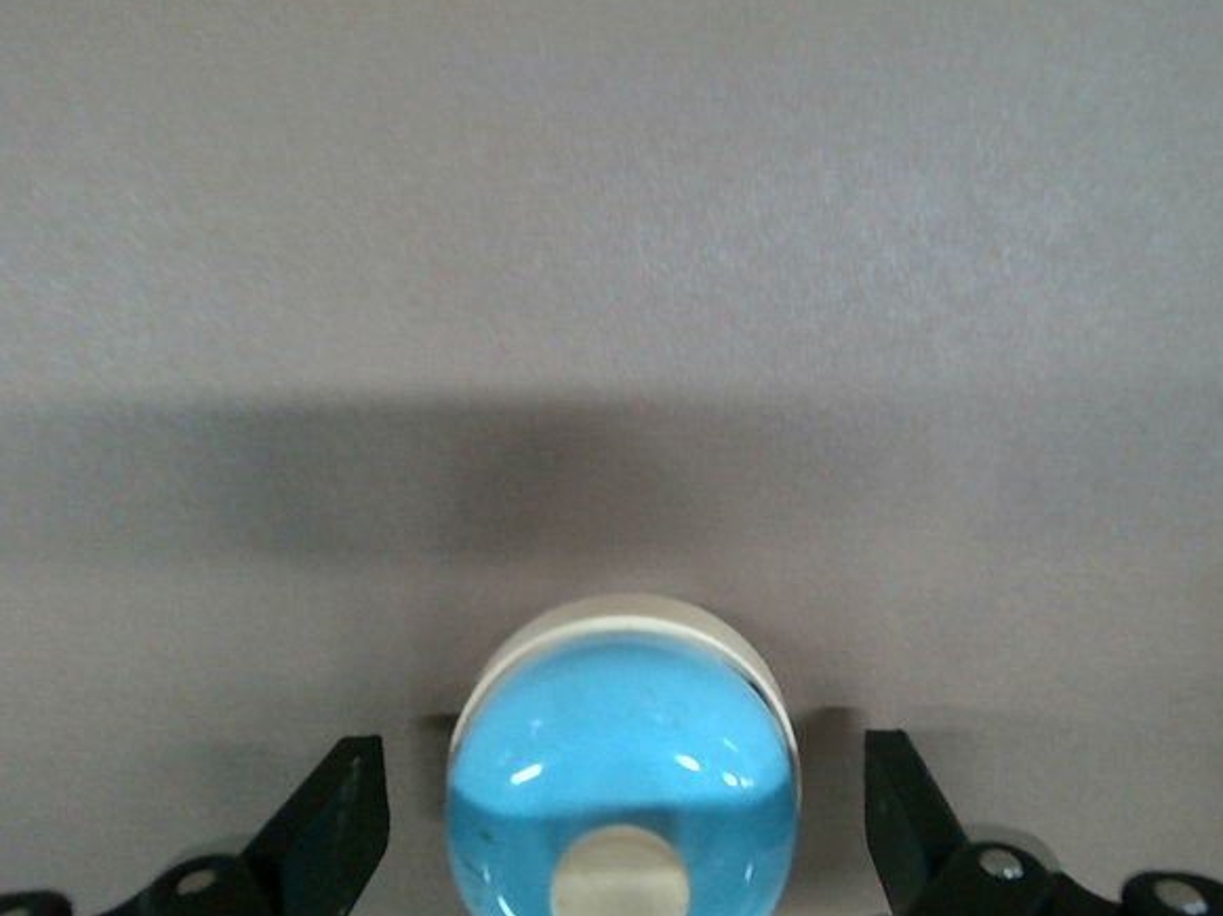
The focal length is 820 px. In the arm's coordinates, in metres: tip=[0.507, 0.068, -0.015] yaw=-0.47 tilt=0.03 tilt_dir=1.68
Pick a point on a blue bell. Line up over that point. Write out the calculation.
Blue bell: at (626, 767)
Where the gripper would land: (625, 748)
Gap right in the picture ≈ 0.004 m
Gap up in the picture ≈ 0.018 m (as if seen from straight overhead; perspective puts the point's pixel below the landing spot)
Picture right, in the arm's axes = (cos(yaw), sin(yaw)) = (cos(-0.47), sin(-0.47)) = (0.892, -0.453)
Picture up, in the arm's axes = (-sin(yaw), cos(yaw)) = (0.453, 0.892)
Move = gap right × picture right + gap up × picture up = 0.004 × (0.892, -0.453) + 0.018 × (0.453, 0.892) = (0.012, 0.014) m
Goal = tip + move = (0.507, 0.068) + (0.012, 0.014) = (0.519, 0.082) m
Length of the move = √(0.012² + 0.014²) = 0.018 m
Already lined up (within 0.02 m)? 0.018 < 0.02, so yes
